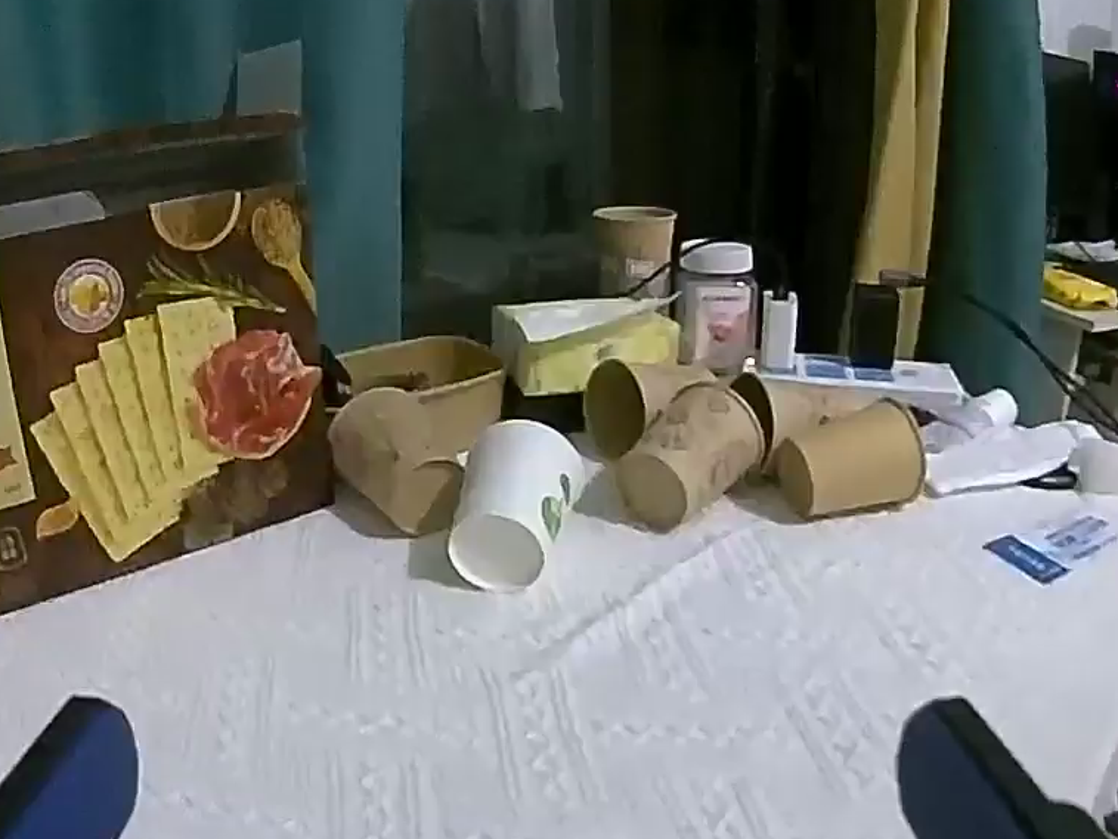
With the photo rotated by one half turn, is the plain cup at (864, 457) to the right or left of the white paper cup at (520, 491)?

Left

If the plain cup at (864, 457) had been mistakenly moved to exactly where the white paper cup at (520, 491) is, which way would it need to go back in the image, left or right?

Right

